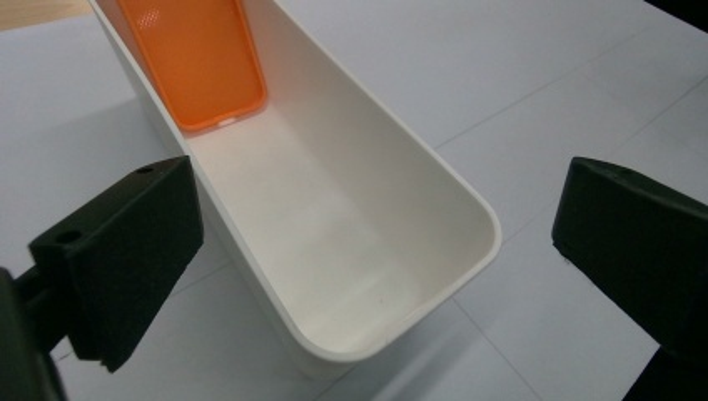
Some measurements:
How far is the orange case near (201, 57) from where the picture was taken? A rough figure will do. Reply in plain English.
The orange case near (201, 57) has a depth from the camera of 26 cm.
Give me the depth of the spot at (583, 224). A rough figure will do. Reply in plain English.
The distance from the camera to the spot at (583, 224) comes out to 8 cm.
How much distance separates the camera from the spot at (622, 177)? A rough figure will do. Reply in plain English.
Looking through the camera, the spot at (622, 177) is about 7 cm away.
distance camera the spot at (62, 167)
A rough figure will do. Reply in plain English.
The photo places the spot at (62, 167) at a depth of 24 cm.
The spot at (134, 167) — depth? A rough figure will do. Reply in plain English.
The distance from the camera to the spot at (134, 167) comes out to 25 cm.
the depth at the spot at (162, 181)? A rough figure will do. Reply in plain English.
Seen from the camera, the spot at (162, 181) lies at a depth of 8 cm.
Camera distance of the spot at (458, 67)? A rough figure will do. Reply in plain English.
Relative to the camera, the spot at (458, 67) sits at a depth of 37 cm.
